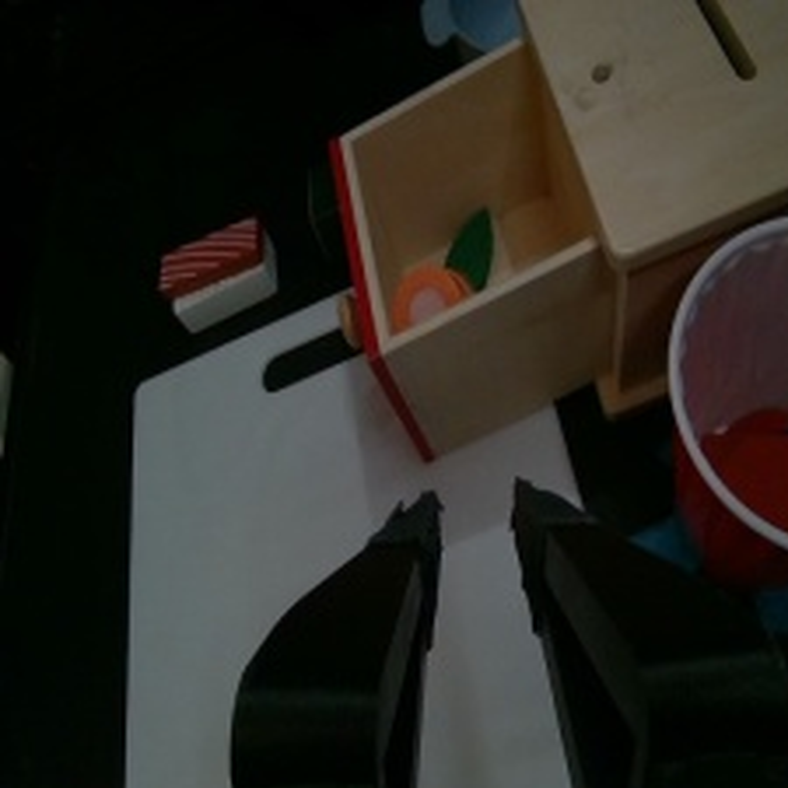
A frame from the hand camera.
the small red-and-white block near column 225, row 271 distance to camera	38.4 cm
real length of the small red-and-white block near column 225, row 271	7.4 cm
